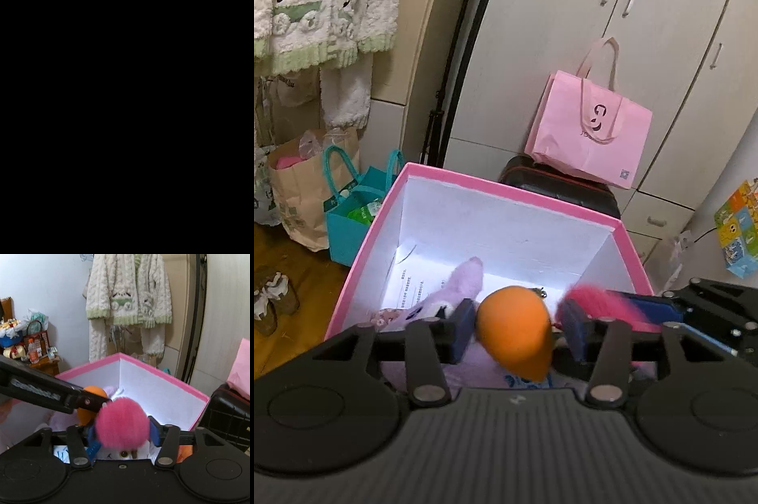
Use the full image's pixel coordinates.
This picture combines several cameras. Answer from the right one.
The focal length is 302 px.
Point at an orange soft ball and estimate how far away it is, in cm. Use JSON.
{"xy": [513, 332], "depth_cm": 13.2}
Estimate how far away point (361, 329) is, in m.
0.09
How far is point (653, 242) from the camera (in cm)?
125.3
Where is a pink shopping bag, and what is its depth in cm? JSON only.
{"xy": [589, 131], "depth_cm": 78.8}
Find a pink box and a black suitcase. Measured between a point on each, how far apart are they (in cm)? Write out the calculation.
Pink box: at (512, 191), depth: about 25.6 cm
Black suitcase: at (560, 184), depth: about 83.4 cm
Offset in the image plane: about 16.6 cm
Depth offset = 83.4 - 25.6 = 57.8 cm
Straight-line distance = sqrt(offset in the image plane^2 + depth offset^2) = sqrt(16.6^2 + 57.8^2) = 60.1 cm
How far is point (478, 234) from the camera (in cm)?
28.4
